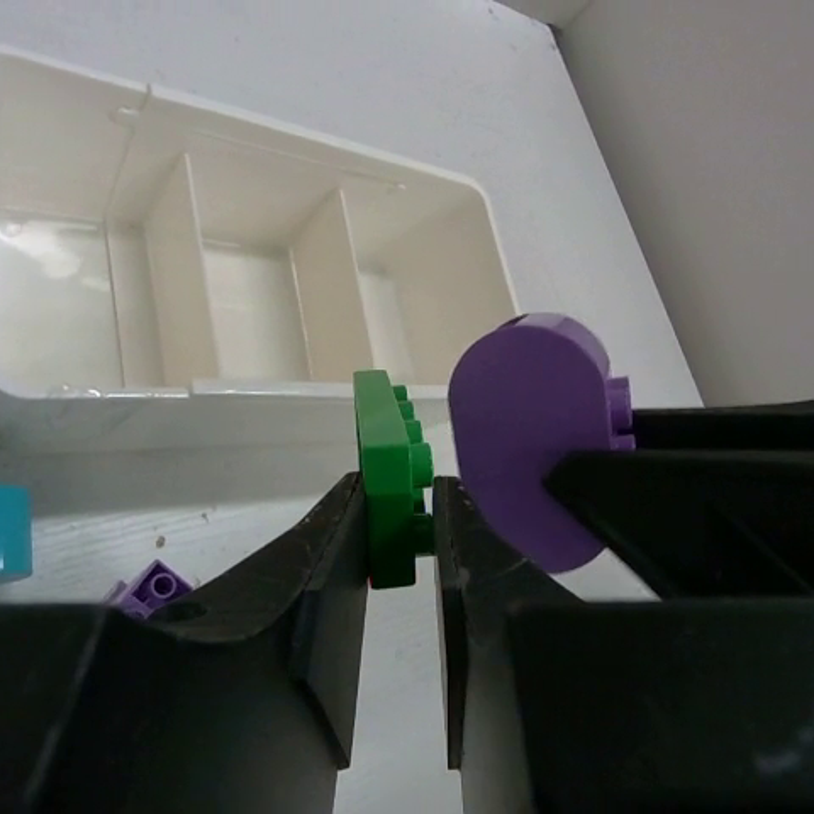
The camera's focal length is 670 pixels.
Q: If an opening were sized for the white tray at (194, 263) but the green lego at (394, 453) needed to pass through, would it be too wide or too narrow?
A: too wide
Q: Viewing this image upside down (turned, not mirrored), which side of the green lego at (394, 453) is the purple lego at (533, 394) on, right or left?
A: left
Q: For an arm entering from the left edge of the camera's view, which of the purple lego at (533, 394) or the green lego at (394, 453) is first in line?
A: the green lego
Q: Which would need a smaller patch of clear table to be put down, the green lego at (394, 453) or the white tray at (194, 263)?
A: the green lego
